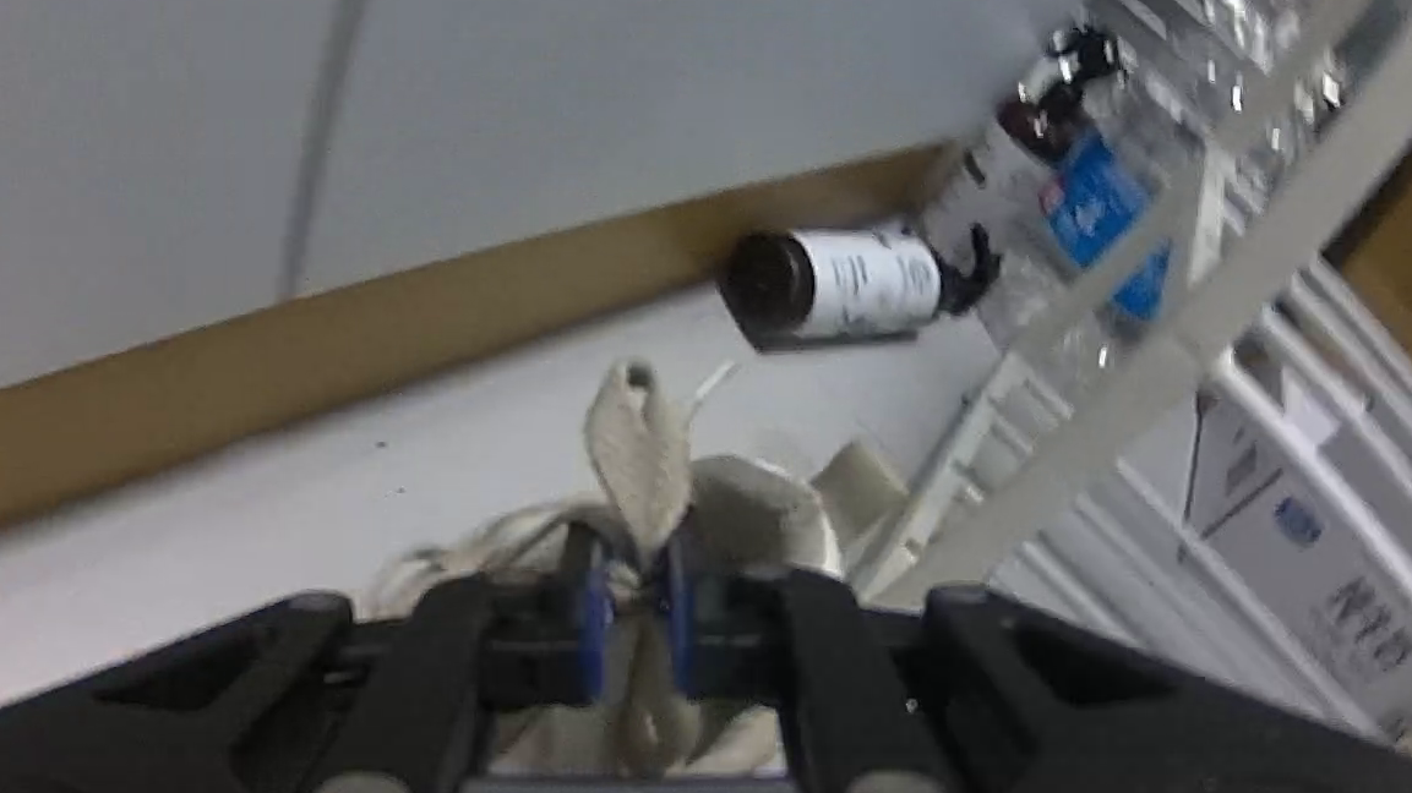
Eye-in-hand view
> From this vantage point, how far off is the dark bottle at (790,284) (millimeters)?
444 millimeters
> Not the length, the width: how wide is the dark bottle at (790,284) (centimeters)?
5.5 centimeters
